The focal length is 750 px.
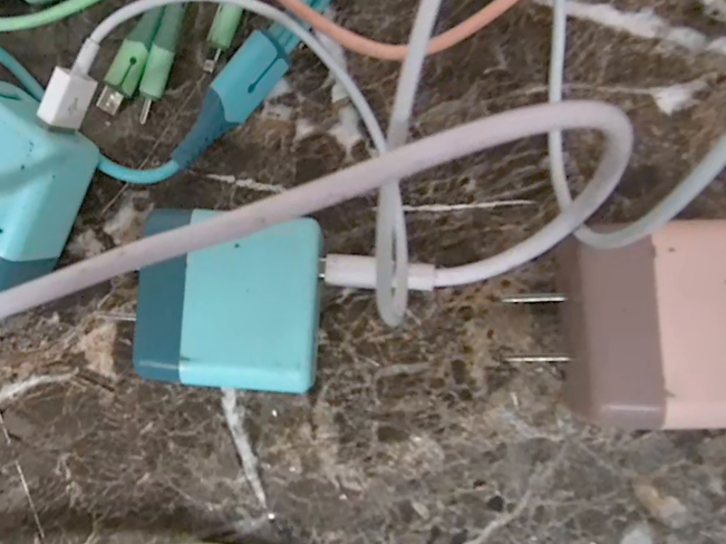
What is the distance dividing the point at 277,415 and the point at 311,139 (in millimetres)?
72

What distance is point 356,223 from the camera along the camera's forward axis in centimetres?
20.8

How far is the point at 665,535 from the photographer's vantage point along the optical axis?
0.200 m

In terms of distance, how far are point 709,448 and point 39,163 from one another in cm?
17.2

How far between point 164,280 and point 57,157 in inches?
1.59

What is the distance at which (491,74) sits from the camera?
0.691 ft

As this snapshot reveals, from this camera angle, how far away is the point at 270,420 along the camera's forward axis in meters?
0.204

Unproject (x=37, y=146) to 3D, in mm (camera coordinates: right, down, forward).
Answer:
(-82, -30, 175)

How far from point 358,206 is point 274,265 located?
0.036 metres

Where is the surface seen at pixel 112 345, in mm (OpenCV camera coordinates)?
(-73, 20, 207)

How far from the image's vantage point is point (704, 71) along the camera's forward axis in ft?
0.684

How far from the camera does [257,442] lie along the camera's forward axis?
0.204m

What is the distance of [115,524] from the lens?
7.98 inches

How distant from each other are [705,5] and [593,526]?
12.3 cm

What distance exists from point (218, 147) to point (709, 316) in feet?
0.403

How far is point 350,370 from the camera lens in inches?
8.07

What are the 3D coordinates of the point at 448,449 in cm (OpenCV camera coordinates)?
(1.9, 4.2, 20.2)

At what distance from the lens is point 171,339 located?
0.180 metres
